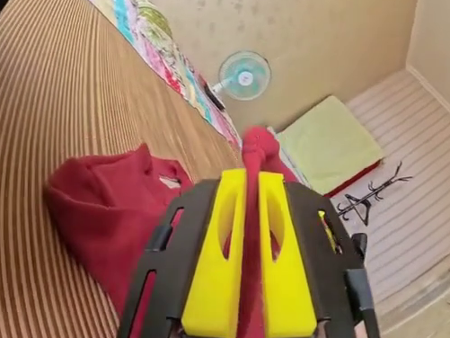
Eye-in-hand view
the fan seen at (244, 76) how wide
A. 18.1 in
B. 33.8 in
A. 18.1 in

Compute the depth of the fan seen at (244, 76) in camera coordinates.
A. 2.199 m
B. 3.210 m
A. 2.199 m

